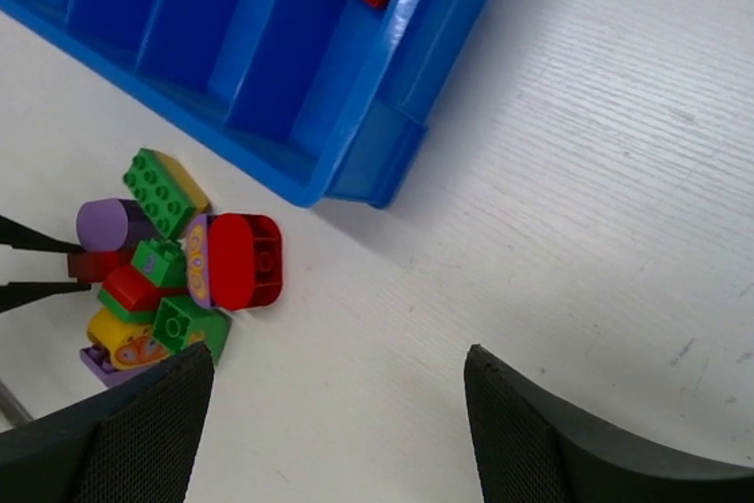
Q: Should the small green studded plastic brick at (160, 258) be slid right or left to be centred horizontally, assuming the camera doesn't move?
A: Right
Q: Relative to the blue tray at (309, 86), how far left/right, up/down and forward/back is the small green studded plastic brick at (160, 258), using the camera's directions?
A: Left 10.3 cm; down 10.6 cm; forward 2.5 cm
Q: On screen, relative to the small green lego at (157, 182), is the small green studded plastic brick at (160, 258) up or down?
A: Down
Q: which way does the small green lego at (157, 182) need to move to get to the blue tray at (309, 86)? left or right?
A: Right
Q: If the gripper fingers can only open to 7 cm, is the small green lego at (157, 182) narrow enough to fit between them?
A: Yes
